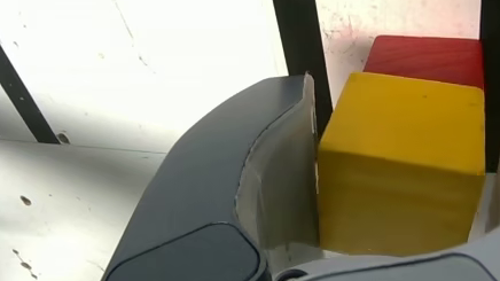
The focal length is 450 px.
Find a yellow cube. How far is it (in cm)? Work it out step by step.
Location: (401, 146)
Edges: (317, 160), (483, 169)
Apparent size = sqrt((483 - 317)**2 + (169 - 160)**2) = 166 px
Real size ~ 4.0 cm
Distance from the camera = focal length * real size / apparent size = 450 * 4.0 / 166 = 10.8 cm
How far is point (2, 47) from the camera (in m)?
0.248
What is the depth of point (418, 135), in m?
0.115
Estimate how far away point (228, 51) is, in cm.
20.3
